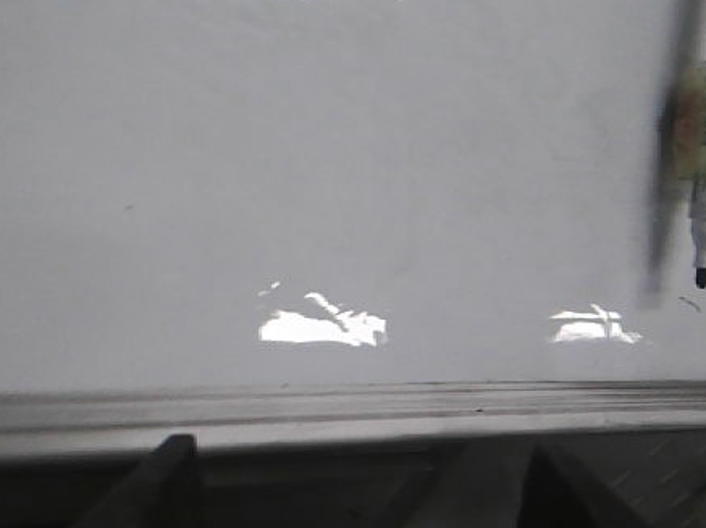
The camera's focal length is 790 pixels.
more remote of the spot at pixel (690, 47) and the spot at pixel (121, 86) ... spot at pixel (690, 47)
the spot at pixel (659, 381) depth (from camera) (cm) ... 31
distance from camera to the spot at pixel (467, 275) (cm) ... 28
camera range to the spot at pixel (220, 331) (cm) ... 25
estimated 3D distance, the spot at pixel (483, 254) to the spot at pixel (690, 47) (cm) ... 12
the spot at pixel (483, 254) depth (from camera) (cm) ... 28
